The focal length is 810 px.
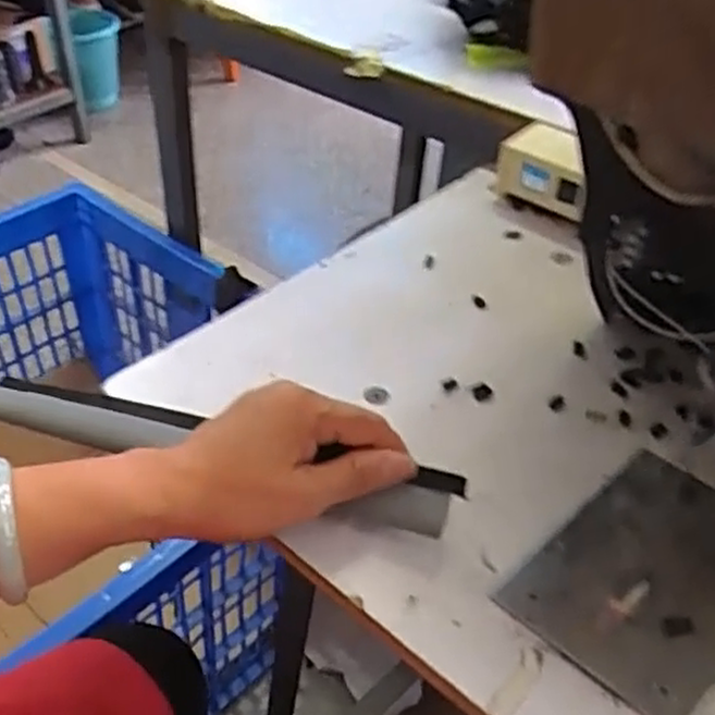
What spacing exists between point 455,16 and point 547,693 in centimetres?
66.6

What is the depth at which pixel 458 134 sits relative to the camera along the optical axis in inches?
30.59

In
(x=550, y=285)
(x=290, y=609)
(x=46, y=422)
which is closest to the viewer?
(x=46, y=422)

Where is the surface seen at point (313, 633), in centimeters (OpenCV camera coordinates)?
(-6.1, 38.2, 108.9)

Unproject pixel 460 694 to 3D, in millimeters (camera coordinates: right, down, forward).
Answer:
(45, 150, 355)

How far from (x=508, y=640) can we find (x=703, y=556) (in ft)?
0.375

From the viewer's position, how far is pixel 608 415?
19.50 inches

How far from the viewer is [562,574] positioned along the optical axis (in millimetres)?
402

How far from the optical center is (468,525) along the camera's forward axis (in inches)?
16.52

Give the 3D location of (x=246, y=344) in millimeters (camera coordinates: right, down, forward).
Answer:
(-74, -7, 529)

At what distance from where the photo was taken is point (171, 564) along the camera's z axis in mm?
733

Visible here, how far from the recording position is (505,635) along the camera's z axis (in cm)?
37.5

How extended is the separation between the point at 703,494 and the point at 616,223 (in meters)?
0.178

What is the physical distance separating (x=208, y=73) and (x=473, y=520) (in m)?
2.286

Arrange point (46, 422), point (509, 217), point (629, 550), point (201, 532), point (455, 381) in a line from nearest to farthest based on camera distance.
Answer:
point (201, 532), point (629, 550), point (46, 422), point (455, 381), point (509, 217)

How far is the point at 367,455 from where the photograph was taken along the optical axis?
40.2 cm

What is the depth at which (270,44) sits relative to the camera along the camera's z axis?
0.826 m

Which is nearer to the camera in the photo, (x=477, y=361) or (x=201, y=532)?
(x=201, y=532)

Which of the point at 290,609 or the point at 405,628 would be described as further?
the point at 290,609

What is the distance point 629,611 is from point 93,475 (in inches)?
10.28

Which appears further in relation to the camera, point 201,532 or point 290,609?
point 290,609

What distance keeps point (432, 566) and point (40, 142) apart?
2.045 m

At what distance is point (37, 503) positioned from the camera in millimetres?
369
